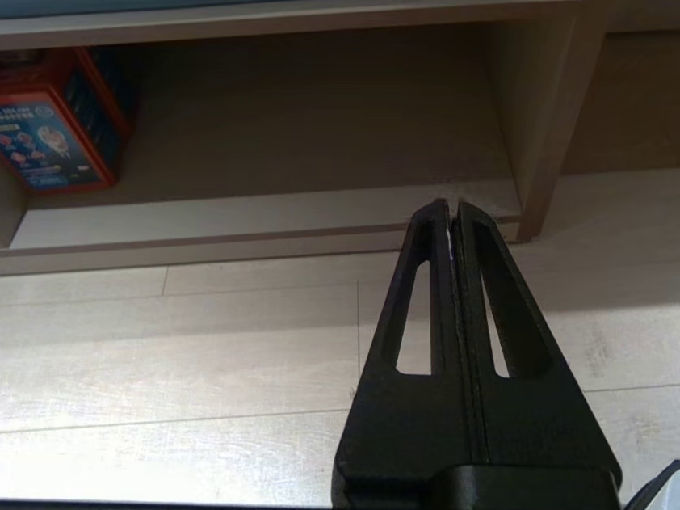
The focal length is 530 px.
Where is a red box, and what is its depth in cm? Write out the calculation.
Position in the image: (27, 102)
Edge pixels: (3, 160), (92, 83)
Apparent size = √((92 - 3)² + (160 - 83)²) = 118 px
Real size ≈ 17.1 cm
Depth = focal length × real size / apparent size = 530 × 17.1 / 118 = 76.8 cm
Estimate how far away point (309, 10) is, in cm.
51.2
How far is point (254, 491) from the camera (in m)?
0.660
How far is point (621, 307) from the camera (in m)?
0.796
